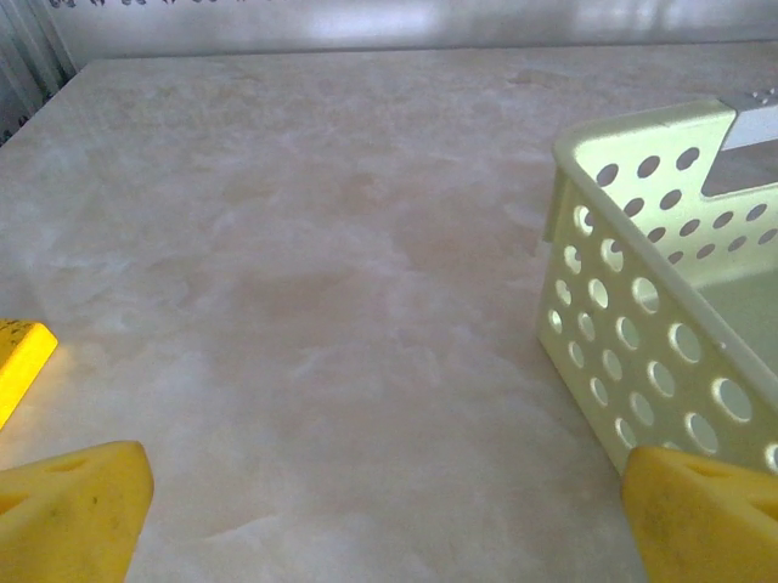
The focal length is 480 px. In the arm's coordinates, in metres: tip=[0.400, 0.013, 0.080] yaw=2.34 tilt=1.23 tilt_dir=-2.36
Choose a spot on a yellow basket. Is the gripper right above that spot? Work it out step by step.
Yellow basket: at (607, 328)
Spot straight below the gripper: (385, 565)
Offset right in the picture ≈ 0.064 m
Offset up in the picture ≈ 0.051 m
Picture right, in the arm's axes = (cos(yaw), sin(yaw)) = (cos(2.34), sin(2.34)) = (-0.696, 0.718)
Picture up, in the arm's axes = (-sin(yaw), cos(yaw)) = (-0.718, -0.696)
Move = offset right × picture right + offset up × picture up = 0.064 × (-0.696, 0.718) + 0.051 × (-0.718, -0.696) = (-0.081, 0.010) m
Target = tip + move = (0.400, 0.013) + (-0.081, 0.010) = (0.319, 0.023) m
Length of the move = √((-0.081)² + 0.010²) = 0.082 m
Lined up (within 0.02 m)? 0.082 ≥ 0.02, so no
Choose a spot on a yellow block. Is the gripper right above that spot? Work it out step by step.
Yellow block: at (17, 360)
Spot straight below the gripper: (385, 565)
Offset right in the picture ≈ -0.142 m
Offset up in the picture ≈ 0.066 m
Picture right, in the arm's axes = (cos(yaw), sin(yaw)) = (cos(2.34), sin(2.34)) = (-0.696, 0.718)
Picture up, in the arm's axes = (-sin(yaw), cos(yaw)) = (-0.718, -0.696)
Move = offset right × picture right + offset up × picture up = -0.142 × (-0.696, 0.718) + 0.066 × (-0.718, -0.696) = (0.051, -0.148) m
Target = tip + move = (0.400, 0.013) + (0.051, -0.148) = (0.451, -0.135) m
Length of the move = √(0.051² + (-0.148)²) = 0.157 m
Lined up (within 0.02 m)? 0.157 ≥ 0.02, so no
